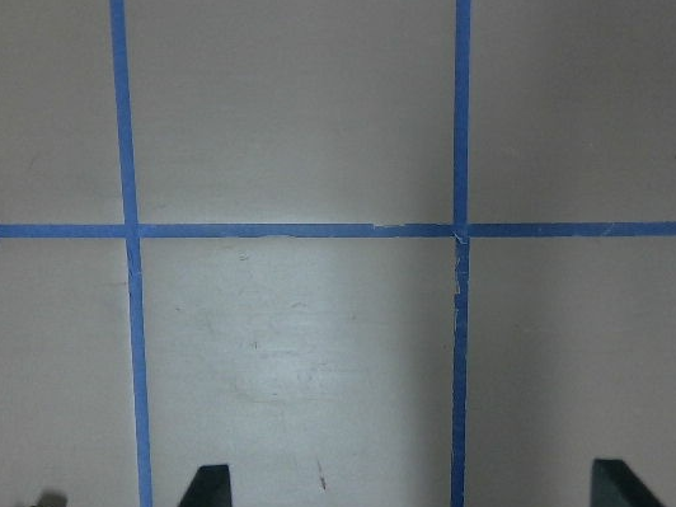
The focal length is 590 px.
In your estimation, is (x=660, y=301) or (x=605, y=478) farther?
(x=660, y=301)

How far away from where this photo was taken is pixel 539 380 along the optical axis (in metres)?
0.431

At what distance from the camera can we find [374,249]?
1.405 feet

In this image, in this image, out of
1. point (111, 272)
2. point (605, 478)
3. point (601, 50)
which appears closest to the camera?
point (605, 478)

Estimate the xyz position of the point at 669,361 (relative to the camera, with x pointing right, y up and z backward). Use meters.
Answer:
(0.243, -0.079, -0.422)

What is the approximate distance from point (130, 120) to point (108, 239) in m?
0.088

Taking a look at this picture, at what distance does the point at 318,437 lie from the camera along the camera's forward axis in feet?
1.471

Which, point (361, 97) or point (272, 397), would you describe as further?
point (272, 397)

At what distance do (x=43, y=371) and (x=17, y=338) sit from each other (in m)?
0.032

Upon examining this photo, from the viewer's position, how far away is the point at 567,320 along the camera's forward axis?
42.4cm

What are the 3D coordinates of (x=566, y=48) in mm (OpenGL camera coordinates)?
(157, 141, -403)

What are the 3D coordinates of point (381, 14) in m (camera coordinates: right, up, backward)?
(0.030, 0.165, -0.409)

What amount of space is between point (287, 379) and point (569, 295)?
217 mm

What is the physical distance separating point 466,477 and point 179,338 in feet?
0.794

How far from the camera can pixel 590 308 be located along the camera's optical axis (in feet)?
1.384

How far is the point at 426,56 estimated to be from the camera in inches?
16.14

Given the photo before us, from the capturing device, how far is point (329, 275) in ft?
1.420

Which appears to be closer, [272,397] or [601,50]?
[601,50]

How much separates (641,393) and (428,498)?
178 mm

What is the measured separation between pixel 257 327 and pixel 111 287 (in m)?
0.113

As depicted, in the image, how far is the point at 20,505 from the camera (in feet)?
1.549

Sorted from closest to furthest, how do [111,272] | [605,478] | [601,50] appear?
1. [605,478]
2. [601,50]
3. [111,272]

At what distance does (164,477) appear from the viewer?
461 mm
